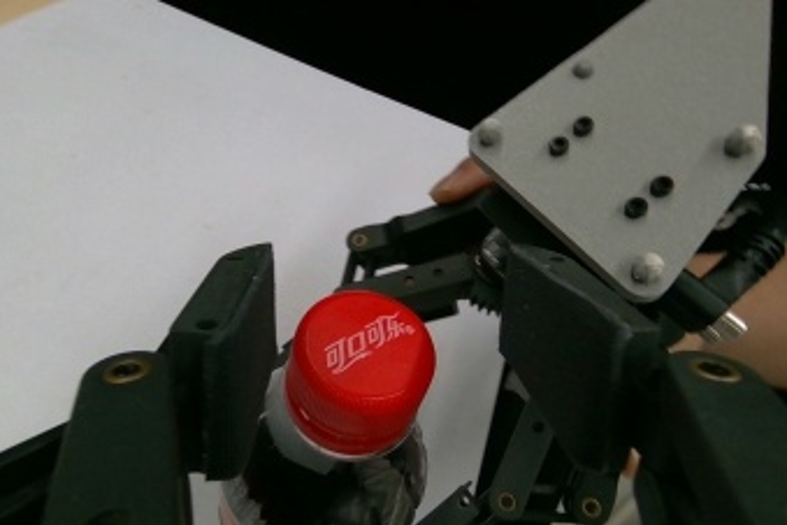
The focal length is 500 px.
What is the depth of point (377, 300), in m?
0.119
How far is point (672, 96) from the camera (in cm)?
11.1
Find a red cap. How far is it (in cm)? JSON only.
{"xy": [363, 356], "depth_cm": 11.1}
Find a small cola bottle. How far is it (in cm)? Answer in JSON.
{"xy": [321, 498], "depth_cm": 13.0}
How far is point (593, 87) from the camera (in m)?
0.116
